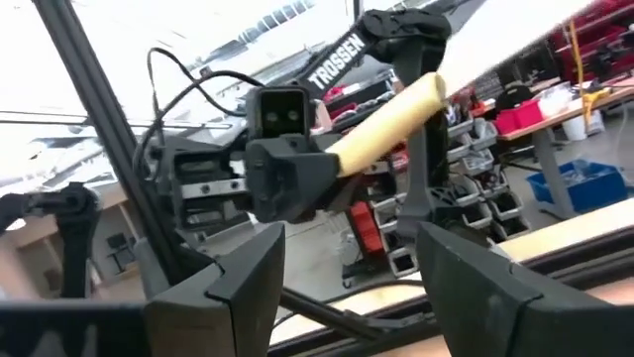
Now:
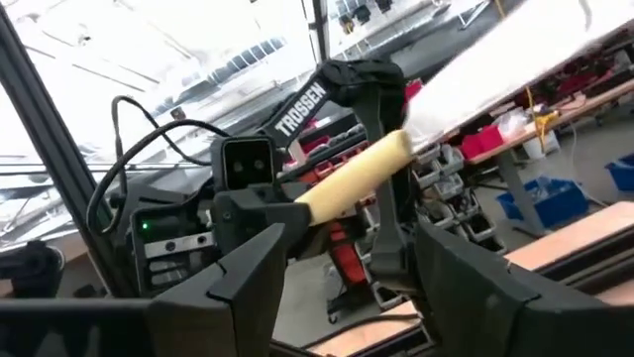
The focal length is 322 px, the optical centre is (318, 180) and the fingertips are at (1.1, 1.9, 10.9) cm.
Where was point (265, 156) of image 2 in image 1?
[299, 107]
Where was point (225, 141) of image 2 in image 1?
[260, 90]
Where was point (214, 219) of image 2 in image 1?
[247, 166]
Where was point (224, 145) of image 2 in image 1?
[259, 94]
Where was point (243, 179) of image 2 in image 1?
[275, 130]
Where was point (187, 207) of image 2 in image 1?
[221, 156]
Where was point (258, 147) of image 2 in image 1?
[292, 97]
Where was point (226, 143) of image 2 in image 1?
[261, 92]
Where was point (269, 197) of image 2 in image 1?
[301, 148]
